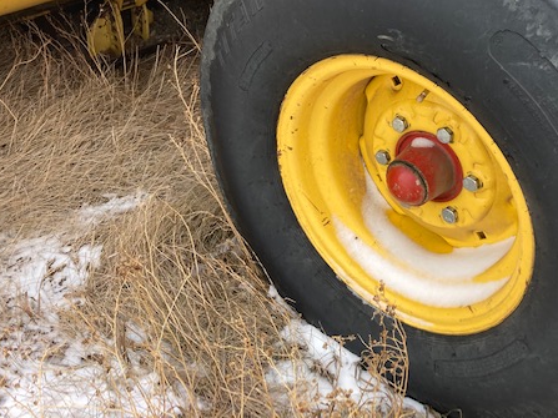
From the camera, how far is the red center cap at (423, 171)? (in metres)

1.57 metres

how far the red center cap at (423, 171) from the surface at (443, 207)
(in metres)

0.10 metres

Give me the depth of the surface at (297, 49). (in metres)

1.56 metres

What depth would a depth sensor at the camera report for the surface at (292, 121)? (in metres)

1.66 metres

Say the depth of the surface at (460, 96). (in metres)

1.43 metres

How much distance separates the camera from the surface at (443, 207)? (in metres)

1.64 metres

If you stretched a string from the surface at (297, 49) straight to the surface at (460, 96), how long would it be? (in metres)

0.26 metres

